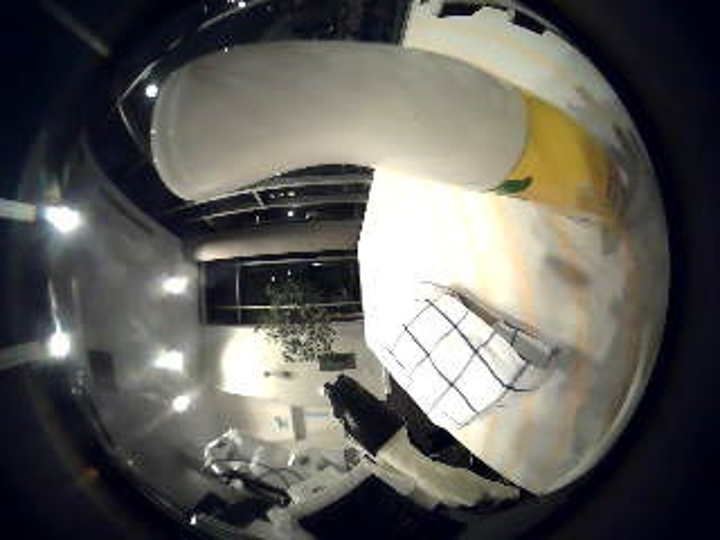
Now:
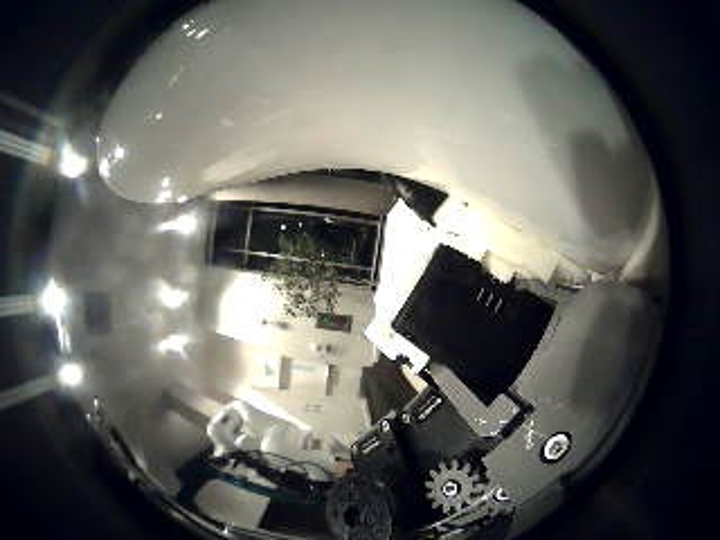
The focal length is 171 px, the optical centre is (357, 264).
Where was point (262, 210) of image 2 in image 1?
[247, 264]
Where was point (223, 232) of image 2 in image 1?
[214, 291]
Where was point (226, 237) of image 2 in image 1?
[217, 295]
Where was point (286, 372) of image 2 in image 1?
[300, 422]
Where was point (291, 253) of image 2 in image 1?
[281, 301]
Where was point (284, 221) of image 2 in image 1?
[271, 272]
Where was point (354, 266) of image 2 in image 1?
[347, 302]
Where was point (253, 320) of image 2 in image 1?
[255, 374]
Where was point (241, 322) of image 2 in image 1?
[245, 377]
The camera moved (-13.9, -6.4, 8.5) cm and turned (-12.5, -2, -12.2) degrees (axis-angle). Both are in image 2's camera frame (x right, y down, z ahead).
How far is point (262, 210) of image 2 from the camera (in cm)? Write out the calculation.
Same point in image 1: (247, 264)
Lens distortion: too large to triangulate
Depth: about 331.0 cm
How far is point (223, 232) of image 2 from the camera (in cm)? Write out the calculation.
Same point in image 1: (214, 291)
Lens distortion: too large to triangulate
Depth: about 326.7 cm
